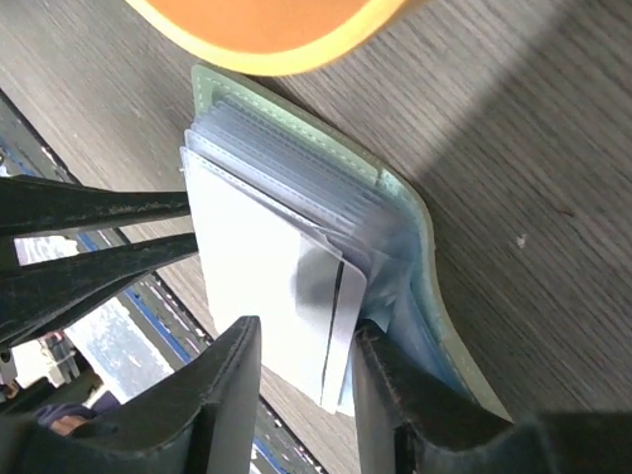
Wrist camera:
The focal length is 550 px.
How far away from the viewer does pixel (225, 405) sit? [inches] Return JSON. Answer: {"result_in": 3.4}
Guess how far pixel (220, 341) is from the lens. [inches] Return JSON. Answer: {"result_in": 4.8}
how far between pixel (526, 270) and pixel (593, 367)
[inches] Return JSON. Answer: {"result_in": 1.0}
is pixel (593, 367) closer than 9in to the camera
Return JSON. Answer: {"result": true}
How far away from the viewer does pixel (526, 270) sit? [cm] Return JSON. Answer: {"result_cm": 11.1}
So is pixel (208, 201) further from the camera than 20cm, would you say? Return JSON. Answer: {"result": false}
